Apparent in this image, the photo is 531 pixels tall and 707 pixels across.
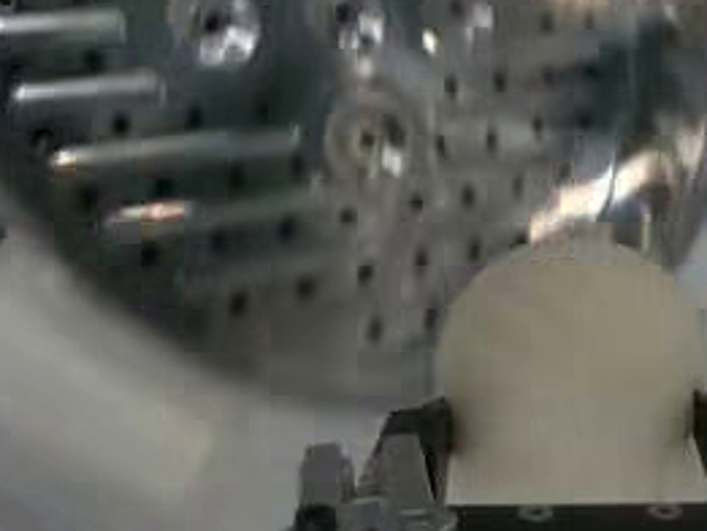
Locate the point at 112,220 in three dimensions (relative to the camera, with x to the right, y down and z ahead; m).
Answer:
(-0.080, -0.016, 0.328)

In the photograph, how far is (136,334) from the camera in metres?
0.273

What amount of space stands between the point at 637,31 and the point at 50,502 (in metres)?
0.350

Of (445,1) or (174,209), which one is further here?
(445,1)

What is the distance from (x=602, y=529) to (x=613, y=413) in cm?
7.1

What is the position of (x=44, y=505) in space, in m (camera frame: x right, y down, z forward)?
(-0.139, 0.110, 0.455)

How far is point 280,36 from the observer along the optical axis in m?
0.349

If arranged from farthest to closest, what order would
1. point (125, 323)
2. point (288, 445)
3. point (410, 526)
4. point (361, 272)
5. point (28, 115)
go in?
point (288, 445) > point (361, 272) > point (28, 115) > point (125, 323) > point (410, 526)

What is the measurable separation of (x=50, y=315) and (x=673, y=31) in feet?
0.879

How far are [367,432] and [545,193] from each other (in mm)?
190

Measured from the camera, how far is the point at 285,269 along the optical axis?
349 millimetres

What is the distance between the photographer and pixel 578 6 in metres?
0.387

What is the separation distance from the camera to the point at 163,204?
0.334 meters

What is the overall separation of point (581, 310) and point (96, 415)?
142 mm

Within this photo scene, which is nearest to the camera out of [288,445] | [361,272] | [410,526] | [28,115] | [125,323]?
[410,526]

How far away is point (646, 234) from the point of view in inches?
12.98

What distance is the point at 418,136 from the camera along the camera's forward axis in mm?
366

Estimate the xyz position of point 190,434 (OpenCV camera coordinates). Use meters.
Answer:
(-0.046, 0.050, 0.283)

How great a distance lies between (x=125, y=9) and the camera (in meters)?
0.331

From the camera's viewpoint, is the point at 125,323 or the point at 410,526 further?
the point at 125,323

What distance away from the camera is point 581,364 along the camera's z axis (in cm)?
22.2

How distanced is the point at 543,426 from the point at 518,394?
0.010 metres

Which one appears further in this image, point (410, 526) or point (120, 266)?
point (120, 266)
